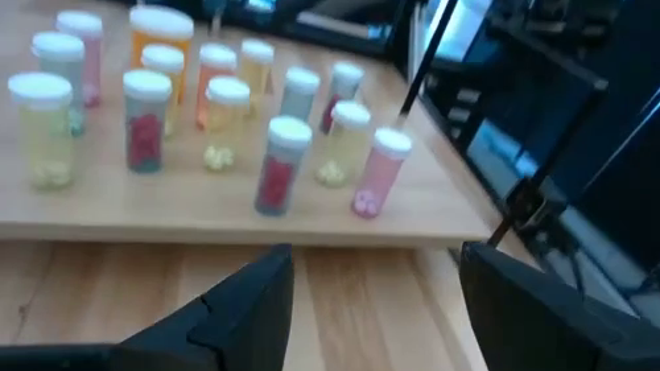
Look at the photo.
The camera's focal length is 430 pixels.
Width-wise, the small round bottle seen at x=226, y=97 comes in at 2.4 cm.
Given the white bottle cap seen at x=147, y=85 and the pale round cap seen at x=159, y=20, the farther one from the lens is the pale round cap.
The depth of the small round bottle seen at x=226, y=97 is 26.0 cm.
